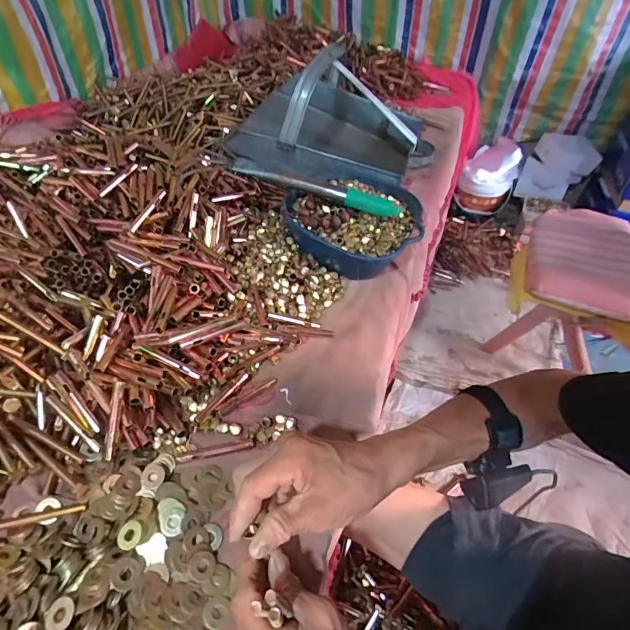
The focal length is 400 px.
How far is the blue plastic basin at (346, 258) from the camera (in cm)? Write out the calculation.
Edge pixels: (285, 224), (423, 224)
Real size ≈ 23.5 cm
Size in the image = 423 - 285 = 138 px
Distance from the camera = focal length · real size / size in the image = 400 · 23.5 / 138 = 68.1 cm
